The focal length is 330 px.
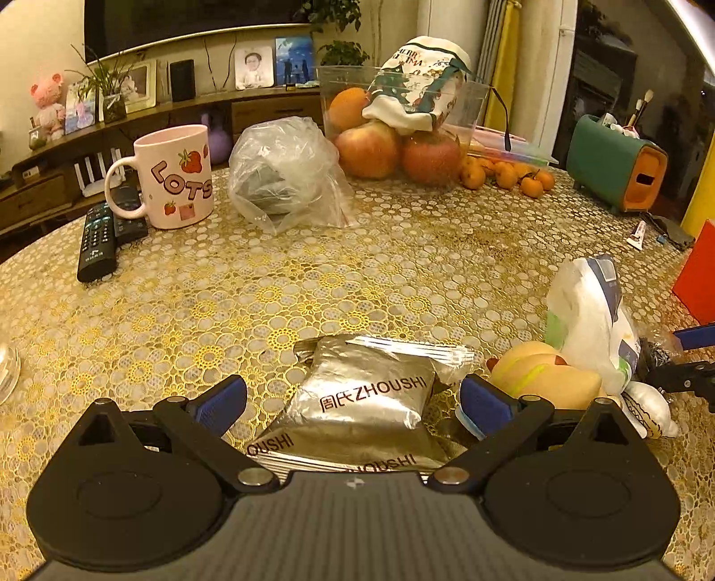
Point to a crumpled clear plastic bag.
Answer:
(286, 174)

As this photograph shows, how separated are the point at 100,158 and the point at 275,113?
92.7 centimetres

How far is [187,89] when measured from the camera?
1259 millimetres

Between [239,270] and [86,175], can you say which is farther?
[86,175]

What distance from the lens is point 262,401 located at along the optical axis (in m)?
0.175

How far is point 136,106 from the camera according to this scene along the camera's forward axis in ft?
3.947

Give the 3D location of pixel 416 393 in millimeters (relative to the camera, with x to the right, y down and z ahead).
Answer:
(26, 39, 131)

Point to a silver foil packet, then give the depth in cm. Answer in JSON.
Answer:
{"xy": [366, 398], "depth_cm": 12.7}

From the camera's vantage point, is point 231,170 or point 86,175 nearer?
point 231,170

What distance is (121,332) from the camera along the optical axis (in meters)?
0.203

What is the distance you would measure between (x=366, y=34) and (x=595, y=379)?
1.797 meters

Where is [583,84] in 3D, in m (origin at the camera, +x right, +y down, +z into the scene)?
(1.292, -1.196, 1.247)

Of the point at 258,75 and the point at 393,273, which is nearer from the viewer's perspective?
the point at 393,273

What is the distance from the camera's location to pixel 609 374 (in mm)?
127

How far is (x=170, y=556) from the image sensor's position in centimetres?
3.4

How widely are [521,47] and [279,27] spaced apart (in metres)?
1.211

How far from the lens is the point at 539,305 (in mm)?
248

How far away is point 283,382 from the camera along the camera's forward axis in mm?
186

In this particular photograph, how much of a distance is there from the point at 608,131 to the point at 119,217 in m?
0.711

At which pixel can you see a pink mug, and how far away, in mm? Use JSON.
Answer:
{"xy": [174, 179], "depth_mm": 278}
